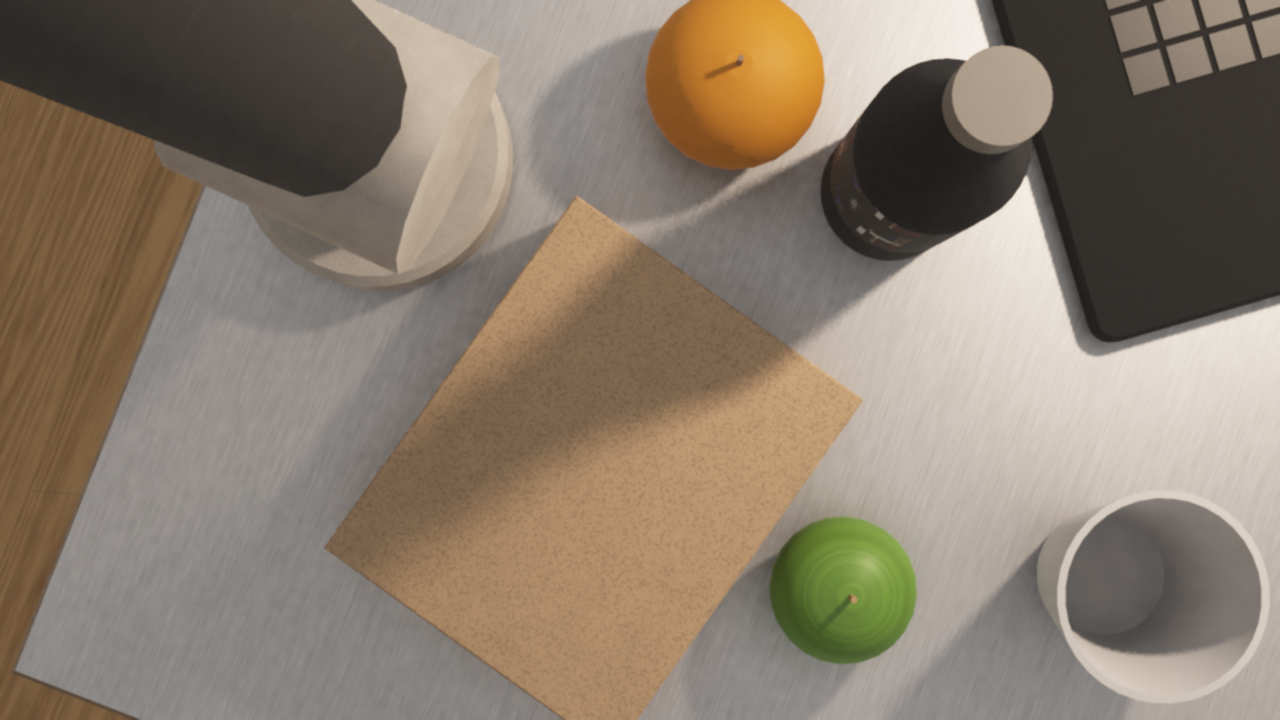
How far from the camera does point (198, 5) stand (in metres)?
0.342

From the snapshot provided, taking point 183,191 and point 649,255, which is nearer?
point 649,255

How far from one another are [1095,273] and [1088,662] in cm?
17.2

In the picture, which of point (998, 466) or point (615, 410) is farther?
point (998, 466)

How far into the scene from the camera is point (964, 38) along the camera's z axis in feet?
2.466

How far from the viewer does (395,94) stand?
1.846ft

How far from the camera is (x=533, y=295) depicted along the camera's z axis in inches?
27.26

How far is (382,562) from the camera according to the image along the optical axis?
689 mm

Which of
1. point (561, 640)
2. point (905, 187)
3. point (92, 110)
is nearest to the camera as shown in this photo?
point (92, 110)

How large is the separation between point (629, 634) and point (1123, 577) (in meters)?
0.217

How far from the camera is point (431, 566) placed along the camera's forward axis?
0.689 meters

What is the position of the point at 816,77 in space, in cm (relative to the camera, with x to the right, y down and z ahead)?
(7.1, -11.3, 69.9)

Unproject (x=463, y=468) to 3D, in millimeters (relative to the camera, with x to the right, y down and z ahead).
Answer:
(-70, 43, 690)

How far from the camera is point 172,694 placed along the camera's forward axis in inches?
29.27

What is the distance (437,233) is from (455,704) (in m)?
0.201

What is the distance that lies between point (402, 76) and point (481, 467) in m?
0.177

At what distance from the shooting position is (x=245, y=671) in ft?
2.440
